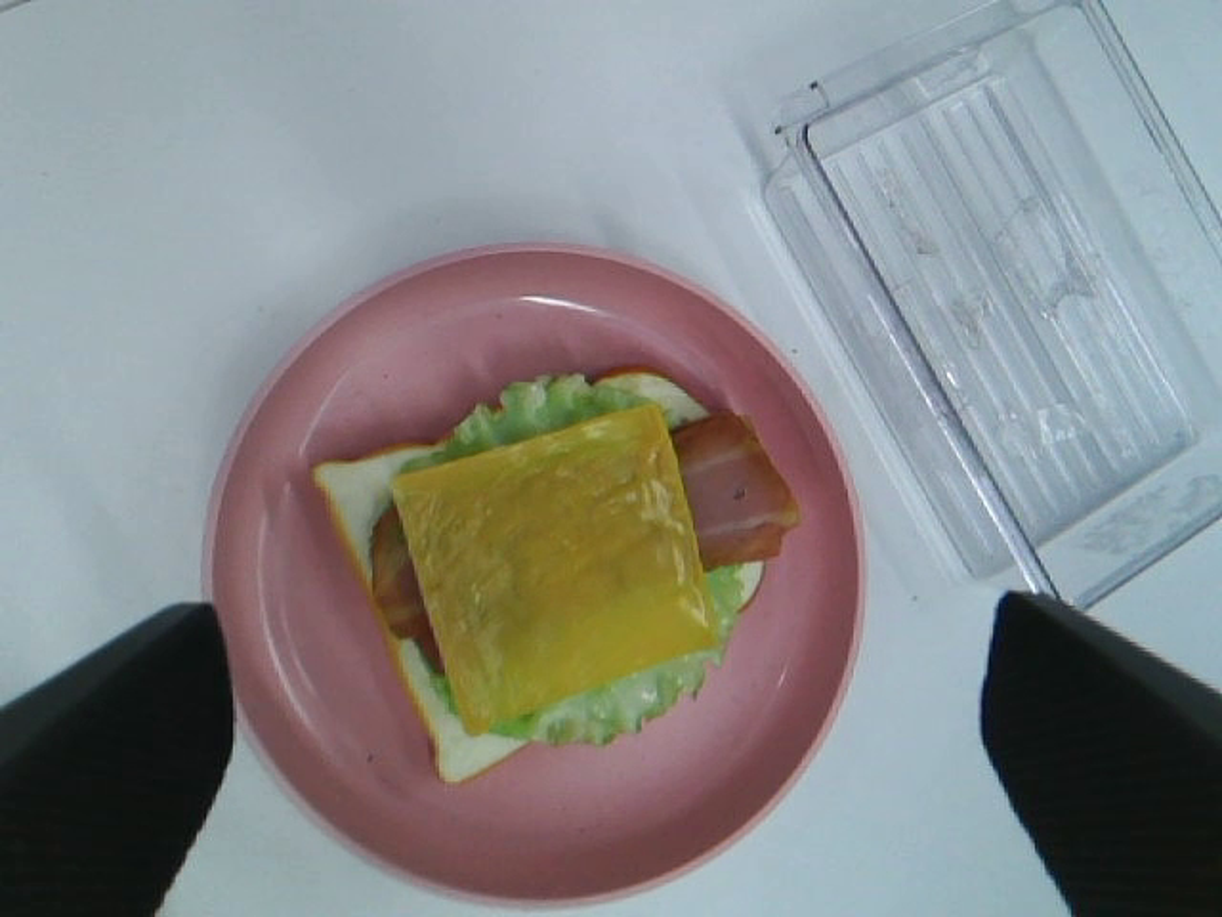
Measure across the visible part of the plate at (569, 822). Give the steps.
Actual span ≈ 20.7 cm
Edges: (205, 574), (860, 574)
Span in the image = 860 - 205 = 655 px
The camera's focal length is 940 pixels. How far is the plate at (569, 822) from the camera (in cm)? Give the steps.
Distance from the camera = focal length * actual span / span in the image = 940 * 20.7 / 655 = 29.7 cm
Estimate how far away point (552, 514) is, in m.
0.291
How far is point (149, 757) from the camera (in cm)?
10.0
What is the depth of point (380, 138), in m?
0.329
